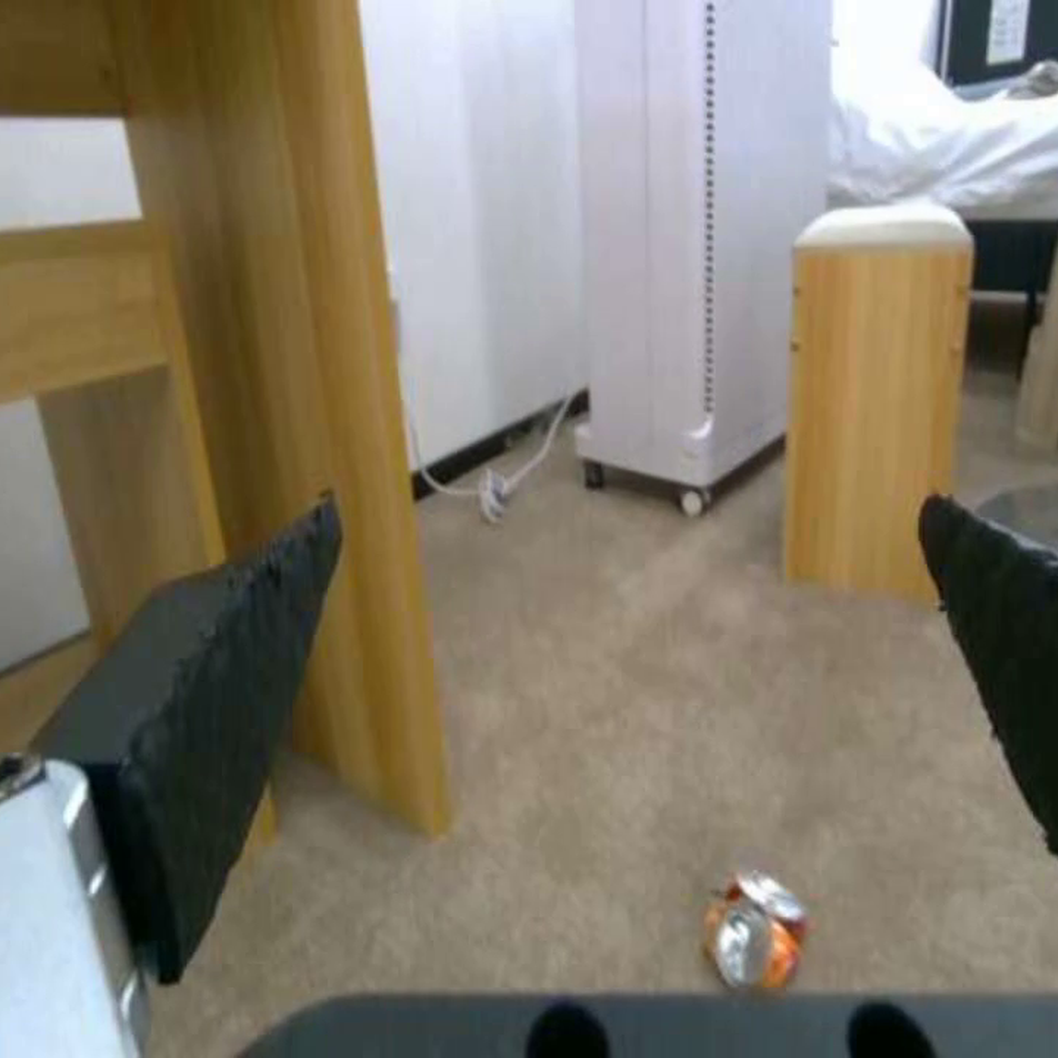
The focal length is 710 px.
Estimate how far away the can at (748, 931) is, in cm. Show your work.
Real span ~ 8.4 cm
Edge pixels: (707, 931), (807, 931)
Apparent span = 807 - 707 = 100 px
Depth = focal length * real span / apparent span = 710 * 8.4 / 100 = 59.6 cm
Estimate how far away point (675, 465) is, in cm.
136.9
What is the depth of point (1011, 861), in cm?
66.1
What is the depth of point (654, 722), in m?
0.89
